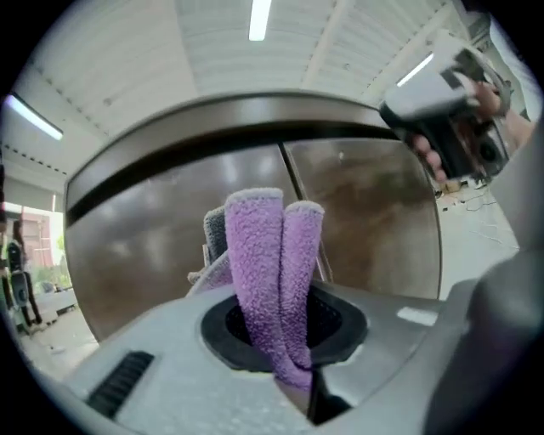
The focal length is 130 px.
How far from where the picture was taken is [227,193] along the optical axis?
0.12m

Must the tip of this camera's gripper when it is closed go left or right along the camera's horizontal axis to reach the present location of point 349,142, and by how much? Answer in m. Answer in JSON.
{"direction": "right", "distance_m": 0.092}

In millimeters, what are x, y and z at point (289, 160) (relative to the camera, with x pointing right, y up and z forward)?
(14, 57, 125)

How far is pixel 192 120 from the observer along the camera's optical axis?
0.353ft

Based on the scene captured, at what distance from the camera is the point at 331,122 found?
0.14 m

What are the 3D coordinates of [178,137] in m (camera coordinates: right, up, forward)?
(-0.102, 0.082, 0.103)

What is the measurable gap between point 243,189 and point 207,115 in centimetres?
9.7

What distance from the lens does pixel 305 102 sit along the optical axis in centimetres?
13.9

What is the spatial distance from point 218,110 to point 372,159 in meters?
0.21

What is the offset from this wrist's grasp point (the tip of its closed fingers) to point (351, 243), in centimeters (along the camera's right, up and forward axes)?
(7.8, 2.2, 2.2)

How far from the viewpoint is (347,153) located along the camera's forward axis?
142mm

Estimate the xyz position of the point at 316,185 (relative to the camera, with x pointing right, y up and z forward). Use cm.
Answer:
(4.2, 3.1, 12.8)

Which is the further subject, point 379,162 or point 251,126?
point 379,162

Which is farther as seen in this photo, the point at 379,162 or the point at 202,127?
the point at 379,162

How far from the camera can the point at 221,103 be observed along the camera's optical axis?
11.6 cm

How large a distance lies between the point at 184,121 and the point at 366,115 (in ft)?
0.92

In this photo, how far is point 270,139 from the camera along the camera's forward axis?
126 mm

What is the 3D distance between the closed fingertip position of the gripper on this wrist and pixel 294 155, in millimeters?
119

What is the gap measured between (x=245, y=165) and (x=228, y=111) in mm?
73

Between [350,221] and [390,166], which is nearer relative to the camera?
[350,221]

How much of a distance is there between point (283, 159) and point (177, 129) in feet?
0.40

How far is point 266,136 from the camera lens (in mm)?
125

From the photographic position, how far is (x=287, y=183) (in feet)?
0.40

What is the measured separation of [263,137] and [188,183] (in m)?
0.09
